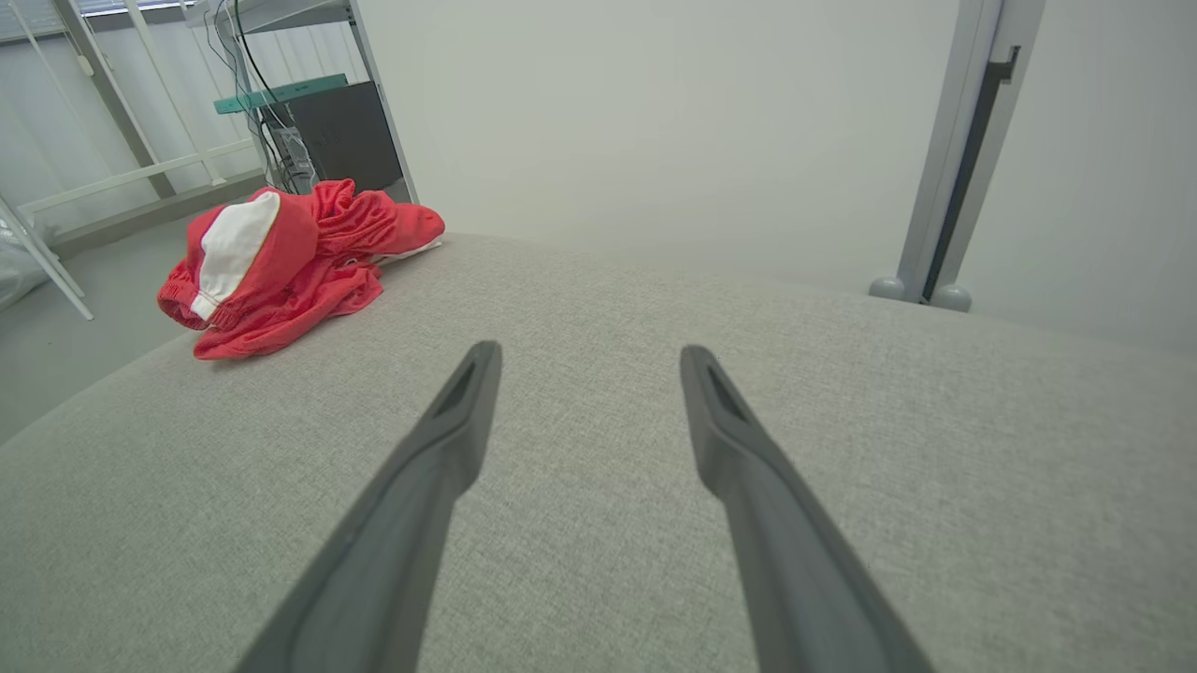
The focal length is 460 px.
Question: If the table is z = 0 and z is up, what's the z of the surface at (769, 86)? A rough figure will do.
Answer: 100 mm

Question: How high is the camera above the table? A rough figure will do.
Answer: 172 mm

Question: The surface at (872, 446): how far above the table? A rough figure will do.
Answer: 0 mm

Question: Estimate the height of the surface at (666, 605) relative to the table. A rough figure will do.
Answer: 0 mm

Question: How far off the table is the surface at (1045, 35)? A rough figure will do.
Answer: 138 mm

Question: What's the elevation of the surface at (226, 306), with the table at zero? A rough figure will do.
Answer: 43 mm

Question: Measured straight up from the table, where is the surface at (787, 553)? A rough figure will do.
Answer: 110 mm

